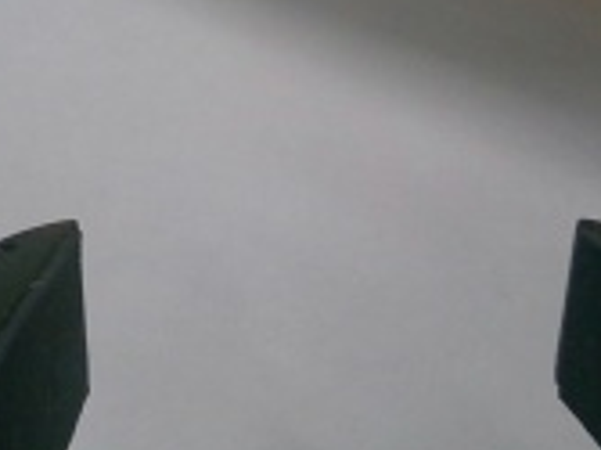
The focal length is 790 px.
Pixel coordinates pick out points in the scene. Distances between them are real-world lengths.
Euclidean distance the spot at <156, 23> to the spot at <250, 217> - 8.9 cm
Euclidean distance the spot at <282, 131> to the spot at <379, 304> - 6.2 cm
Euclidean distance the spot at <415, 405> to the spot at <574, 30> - 13.0 cm
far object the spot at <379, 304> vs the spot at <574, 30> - the spot at <574, 30>
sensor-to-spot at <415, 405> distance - 16.6 cm
